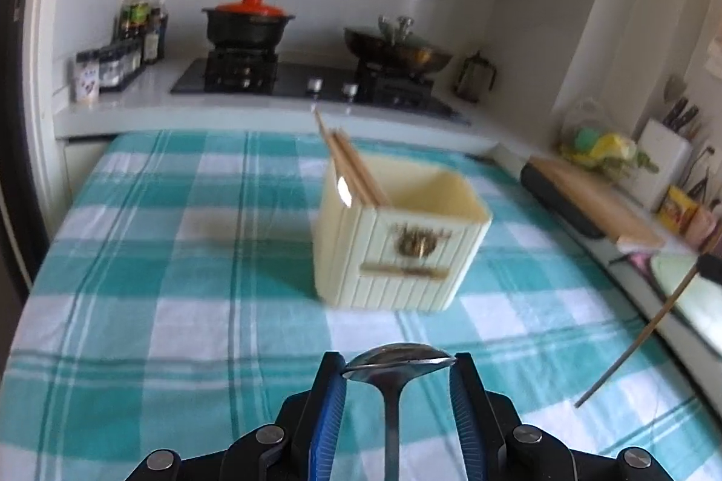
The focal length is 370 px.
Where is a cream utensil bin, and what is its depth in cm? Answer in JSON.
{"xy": [406, 254], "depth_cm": 36.2}
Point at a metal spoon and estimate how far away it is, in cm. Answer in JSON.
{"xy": [390, 366], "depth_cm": 11.9}
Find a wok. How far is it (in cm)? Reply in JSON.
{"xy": [416, 57], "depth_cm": 87.1}
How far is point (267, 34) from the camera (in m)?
0.767
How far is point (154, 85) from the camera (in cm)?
66.3
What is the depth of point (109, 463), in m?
0.194
